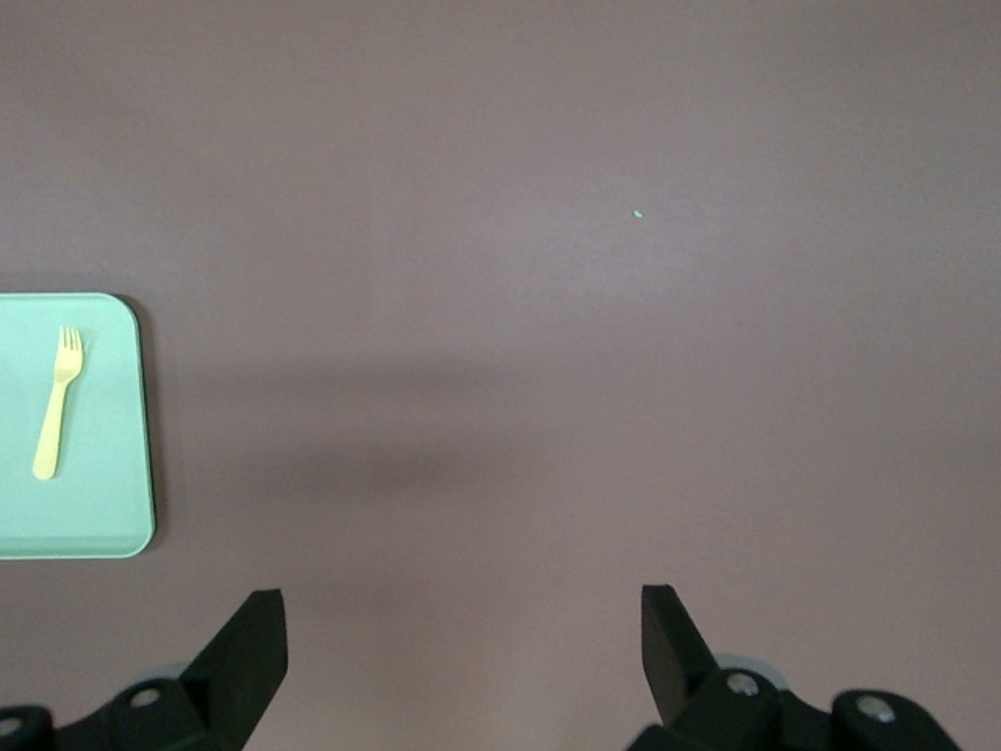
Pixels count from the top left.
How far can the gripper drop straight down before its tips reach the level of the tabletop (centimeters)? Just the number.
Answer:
43.2
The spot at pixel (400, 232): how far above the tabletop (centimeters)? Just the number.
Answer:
0.0
